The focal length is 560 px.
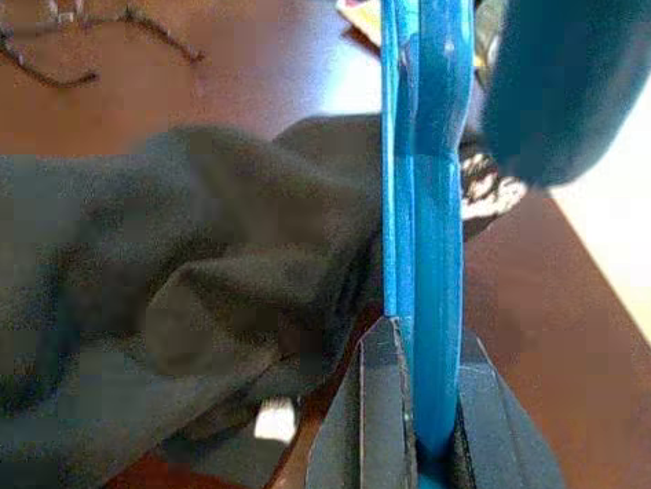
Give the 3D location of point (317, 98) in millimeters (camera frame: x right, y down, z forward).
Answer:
(-6, -127, 488)

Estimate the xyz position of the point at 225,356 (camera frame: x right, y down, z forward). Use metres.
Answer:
(-0.045, 0.051, 0.254)

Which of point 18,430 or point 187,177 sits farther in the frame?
point 187,177

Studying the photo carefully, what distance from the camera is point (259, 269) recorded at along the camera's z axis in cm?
27.3

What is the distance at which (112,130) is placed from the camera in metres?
0.414

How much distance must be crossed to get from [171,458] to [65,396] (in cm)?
5.4

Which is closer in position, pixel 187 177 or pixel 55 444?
pixel 55 444

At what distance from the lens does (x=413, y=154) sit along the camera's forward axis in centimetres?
6.8

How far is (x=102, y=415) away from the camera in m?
0.209

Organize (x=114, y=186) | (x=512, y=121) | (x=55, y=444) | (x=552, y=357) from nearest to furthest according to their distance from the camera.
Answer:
1. (x=512, y=121)
2. (x=55, y=444)
3. (x=114, y=186)
4. (x=552, y=357)

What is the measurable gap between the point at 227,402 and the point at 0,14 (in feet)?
1.462

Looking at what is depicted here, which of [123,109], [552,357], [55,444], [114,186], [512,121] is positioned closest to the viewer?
[512,121]

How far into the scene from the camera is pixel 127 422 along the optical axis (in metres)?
0.208

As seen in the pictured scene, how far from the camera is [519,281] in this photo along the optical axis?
374 millimetres

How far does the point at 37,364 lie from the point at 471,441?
0.182 meters

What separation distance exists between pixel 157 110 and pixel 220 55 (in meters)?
0.113

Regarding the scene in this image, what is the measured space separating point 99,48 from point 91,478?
1.343ft

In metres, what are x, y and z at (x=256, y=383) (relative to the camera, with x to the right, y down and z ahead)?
(-0.031, 0.064, 0.256)

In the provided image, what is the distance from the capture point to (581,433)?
29.2 cm

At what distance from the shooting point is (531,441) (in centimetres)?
7.1

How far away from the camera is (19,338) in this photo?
0.201 meters

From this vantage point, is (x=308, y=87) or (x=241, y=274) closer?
(x=241, y=274)

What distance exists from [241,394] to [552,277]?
241 mm
